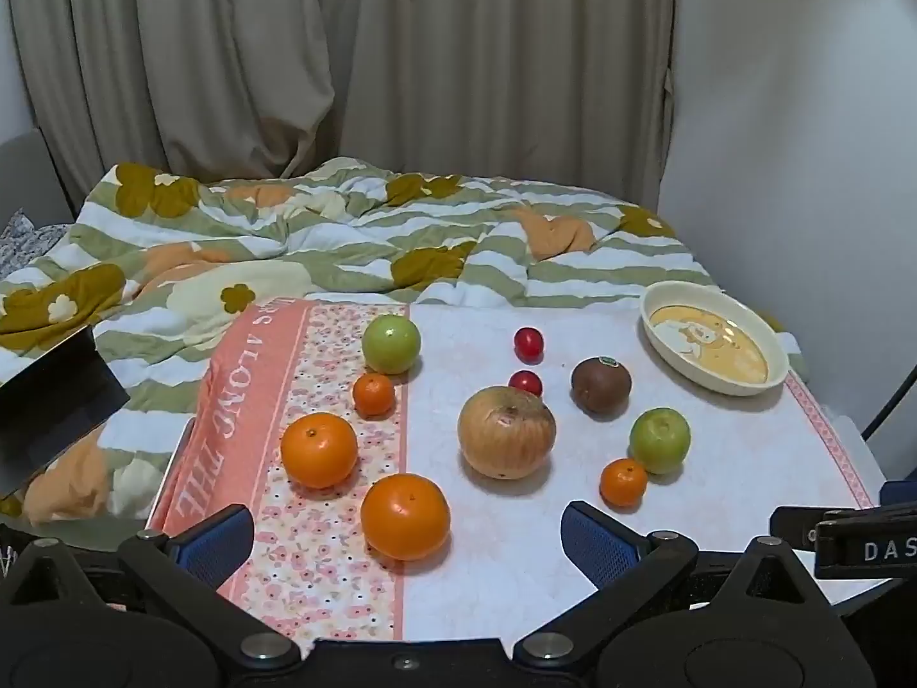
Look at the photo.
**Sliding the large orange at (x=406, y=518) away from the kiwi? Push it right or left, as the camera sees it?**
Left

**After trading the spots of the kiwi and the large orange at (x=406, y=518), which way would the kiwi have moved in the picture, right or left?**
Left

**When handing tools across in bottom-to-top image order, which of the kiwi or the large orange at (x=406, y=518) passes over first?**
The large orange

**At a constant speed, which of the large orange at (x=406, y=518) or the green fruit at (x=392, y=341) would the camera reach sooner if heading straight for it?**
The large orange

